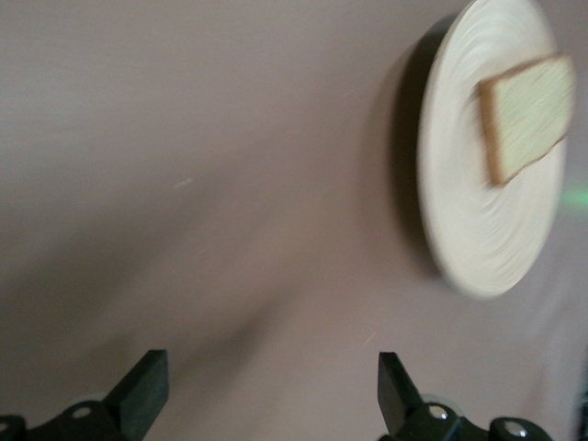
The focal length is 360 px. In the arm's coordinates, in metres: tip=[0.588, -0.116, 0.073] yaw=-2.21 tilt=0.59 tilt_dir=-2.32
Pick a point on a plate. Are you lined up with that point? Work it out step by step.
Plate: pixel (479, 211)
Spot straight below the gripper: (216, 310)
Error right in the picture: about 0.278 m
Error up in the picture: about 0.041 m
Picture right, in the arm's axes = (cos(yaw), sin(yaw)) = (cos(-2.21), sin(-2.21)) = (-0.597, -0.803)
Picture up, in the arm's axes = (-sin(yaw), cos(yaw)) = (0.803, -0.597)
Move = error right * picture right + error up * picture up = 0.278 * (-0.597, -0.803) + 0.041 * (0.803, -0.597) = (-0.133, -0.248) m
Goal = tip + move = (0.588, -0.116) + (-0.133, -0.248) = (0.455, -0.364) m
Length of the move = sqrt((-0.133)^2 + (-0.248)^2) = 0.281 m
Lined up (within 0.02 m)? 0.281 >= 0.02, so no
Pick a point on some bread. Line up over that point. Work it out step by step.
Bread: pixel (525, 120)
Spot straight below the gripper: (216, 310)
Error right in the picture: about 0.338 m
Error up in the picture: about 0.134 m
Picture right, in the arm's axes = (cos(yaw), sin(yaw)) = (cos(-2.21), sin(-2.21)) = (-0.597, -0.803)
Picture up, in the arm's axes = (-sin(yaw), cos(yaw)) = (0.803, -0.597)
Move = error right * picture right + error up * picture up = 0.338 * (-0.597, -0.803) + 0.134 * (0.803, -0.597) = (-0.094, -0.351) m
Goal = tip + move = (0.588, -0.116) + (-0.094, -0.351) = (0.494, -0.467) m
Length of the move = sqrt((-0.094)^2 + (-0.351)^2) = 0.363 m
Lined up already (within 0.02 m)? 0.363 >= 0.02, so no
